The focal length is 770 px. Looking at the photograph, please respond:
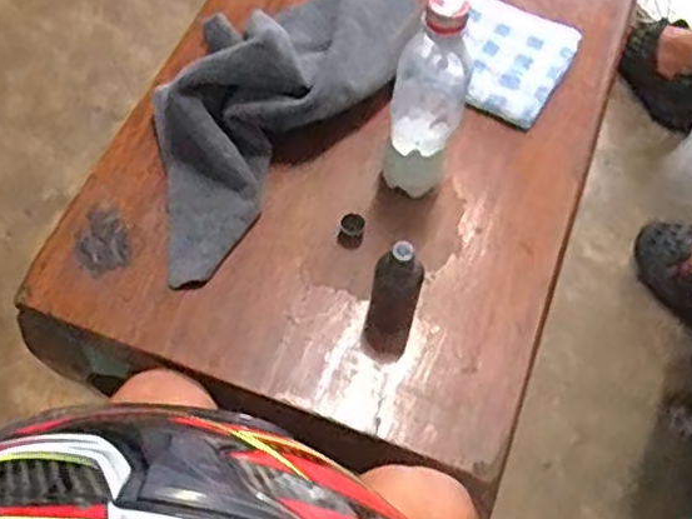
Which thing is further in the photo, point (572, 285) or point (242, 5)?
point (572, 285)

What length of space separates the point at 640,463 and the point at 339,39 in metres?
0.731

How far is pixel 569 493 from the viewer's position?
3.439 feet

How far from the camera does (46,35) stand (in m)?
1.416

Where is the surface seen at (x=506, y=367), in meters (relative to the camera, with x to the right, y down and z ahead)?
(0.120, 0.082, 0.587)

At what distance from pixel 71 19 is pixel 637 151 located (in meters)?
1.051

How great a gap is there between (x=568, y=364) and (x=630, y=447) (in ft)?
0.477

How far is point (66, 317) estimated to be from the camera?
1.940 feet

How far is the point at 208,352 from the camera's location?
0.589 metres

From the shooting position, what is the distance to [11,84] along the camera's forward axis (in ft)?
4.443

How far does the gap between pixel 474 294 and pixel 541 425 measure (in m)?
0.558

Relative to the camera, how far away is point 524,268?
0.640 m

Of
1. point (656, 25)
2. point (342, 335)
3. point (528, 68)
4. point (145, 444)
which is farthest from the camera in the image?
point (656, 25)

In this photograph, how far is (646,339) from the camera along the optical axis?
1.182 m

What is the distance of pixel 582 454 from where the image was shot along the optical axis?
1.083 metres

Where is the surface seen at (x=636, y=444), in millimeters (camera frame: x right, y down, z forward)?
(404, 259, 1090)

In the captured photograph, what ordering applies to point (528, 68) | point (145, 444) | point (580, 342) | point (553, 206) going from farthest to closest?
point (580, 342), point (528, 68), point (553, 206), point (145, 444)

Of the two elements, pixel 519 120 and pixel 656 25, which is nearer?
pixel 519 120

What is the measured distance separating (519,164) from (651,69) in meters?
0.821

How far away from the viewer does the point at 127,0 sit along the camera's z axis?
4.809 ft

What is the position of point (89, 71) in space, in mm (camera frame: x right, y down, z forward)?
(-453, -330, 1359)

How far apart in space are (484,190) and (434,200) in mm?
47
